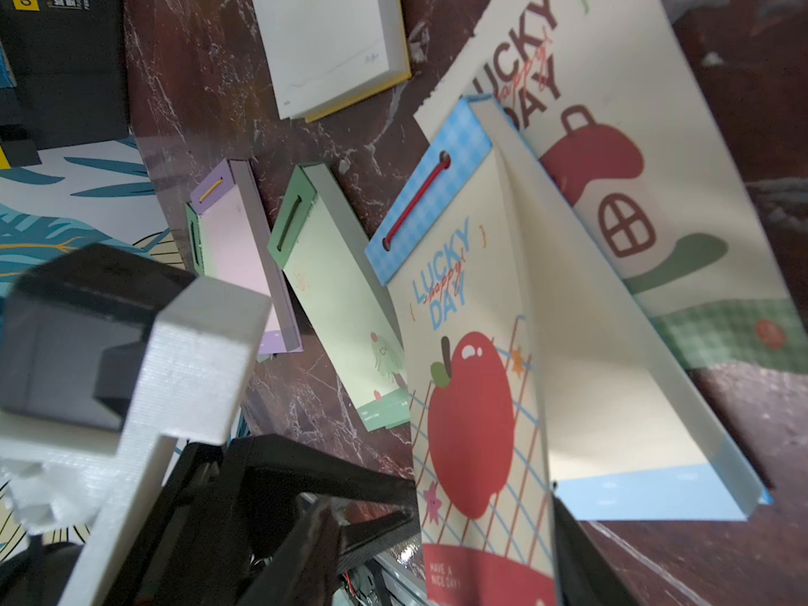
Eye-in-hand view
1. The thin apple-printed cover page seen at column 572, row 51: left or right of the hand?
right
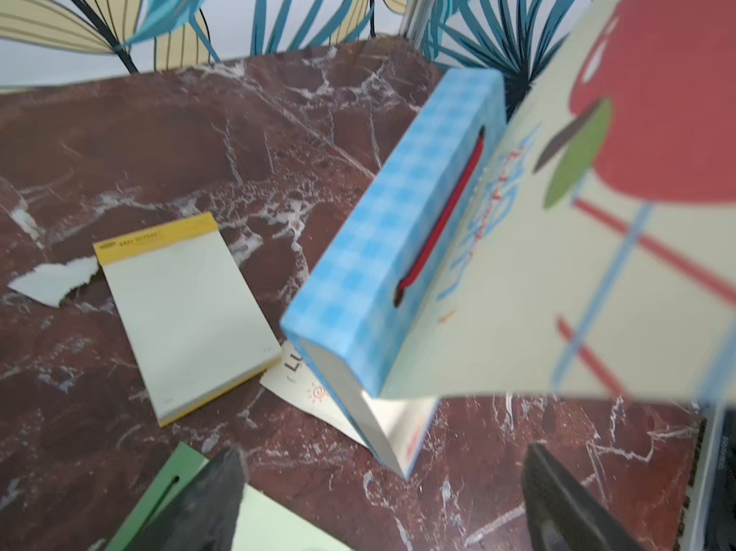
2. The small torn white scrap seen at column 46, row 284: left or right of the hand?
left
